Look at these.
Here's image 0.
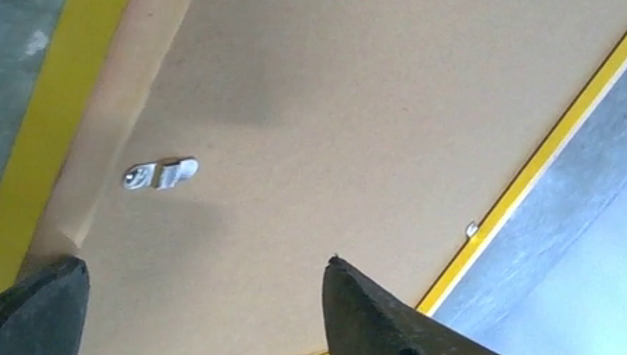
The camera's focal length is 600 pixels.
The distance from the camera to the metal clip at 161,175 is 16.1 centimetres.
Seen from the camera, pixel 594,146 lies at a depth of 53.6 centimetres.
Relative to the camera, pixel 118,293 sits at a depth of 18.0 centimetres.
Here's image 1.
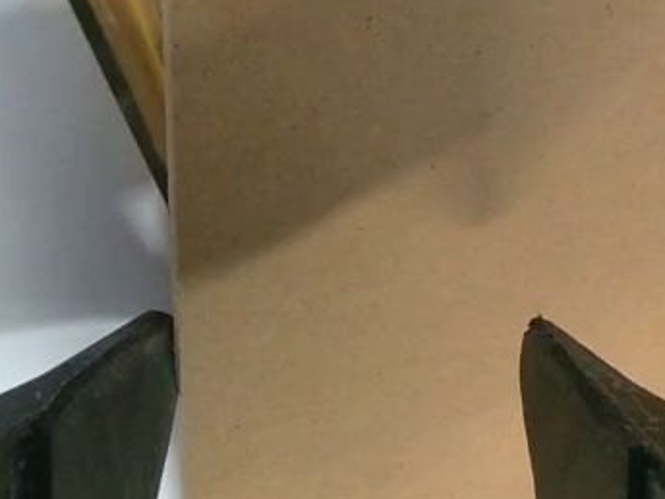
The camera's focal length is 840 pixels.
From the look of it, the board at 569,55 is 16.1 centimetres from the camera.
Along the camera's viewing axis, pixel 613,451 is 8.8 centimetres out.
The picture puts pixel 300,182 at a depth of 15.1 centimetres.
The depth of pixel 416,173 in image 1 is 16.3 centimetres.
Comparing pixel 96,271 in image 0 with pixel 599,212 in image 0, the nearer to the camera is pixel 96,271 in image 0.
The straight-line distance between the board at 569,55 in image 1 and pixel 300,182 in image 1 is 5.9 centimetres.
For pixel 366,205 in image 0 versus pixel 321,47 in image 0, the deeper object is pixel 366,205 in image 0.
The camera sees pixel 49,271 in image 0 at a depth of 12.1 centimetres.
